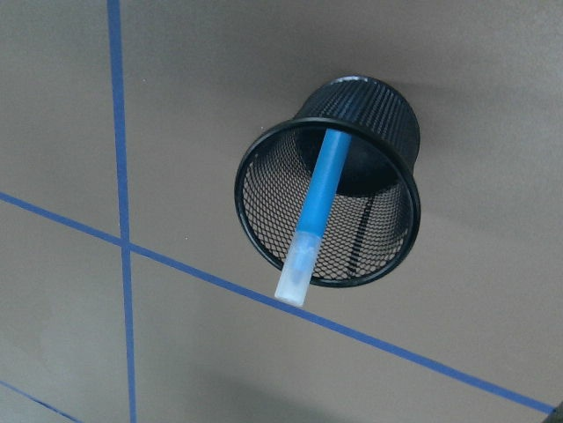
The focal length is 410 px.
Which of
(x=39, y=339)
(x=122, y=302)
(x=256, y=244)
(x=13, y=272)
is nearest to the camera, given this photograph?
(x=256, y=244)

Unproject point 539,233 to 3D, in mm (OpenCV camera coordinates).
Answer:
(170, 16, 267)

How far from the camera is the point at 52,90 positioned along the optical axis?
13.40 inches

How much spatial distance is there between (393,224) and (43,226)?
380 mm

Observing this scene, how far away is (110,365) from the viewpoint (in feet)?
1.736

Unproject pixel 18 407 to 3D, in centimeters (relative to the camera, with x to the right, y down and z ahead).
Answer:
(-45.6, 34.3, 70.0)

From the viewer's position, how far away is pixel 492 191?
26.4cm

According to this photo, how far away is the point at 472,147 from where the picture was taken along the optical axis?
0.255 metres

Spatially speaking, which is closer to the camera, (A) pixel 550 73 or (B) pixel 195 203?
(A) pixel 550 73

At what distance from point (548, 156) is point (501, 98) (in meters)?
0.046

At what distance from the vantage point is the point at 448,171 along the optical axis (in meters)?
0.267

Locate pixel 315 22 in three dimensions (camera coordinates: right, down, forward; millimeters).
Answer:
(21, -115, 249)

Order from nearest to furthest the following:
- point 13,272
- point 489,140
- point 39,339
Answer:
point 489,140 → point 13,272 → point 39,339

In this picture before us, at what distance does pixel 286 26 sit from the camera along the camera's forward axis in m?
0.256

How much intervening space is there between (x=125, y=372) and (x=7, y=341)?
0.695 feet

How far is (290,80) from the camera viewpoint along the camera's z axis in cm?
27.2

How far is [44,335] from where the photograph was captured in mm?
548

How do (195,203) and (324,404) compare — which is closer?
(195,203)

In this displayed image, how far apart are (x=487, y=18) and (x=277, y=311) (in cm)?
28.2

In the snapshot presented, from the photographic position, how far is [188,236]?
1.218 feet

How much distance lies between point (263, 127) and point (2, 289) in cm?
45.0

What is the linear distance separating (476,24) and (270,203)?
15.2cm

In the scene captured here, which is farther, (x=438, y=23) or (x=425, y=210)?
(x=425, y=210)
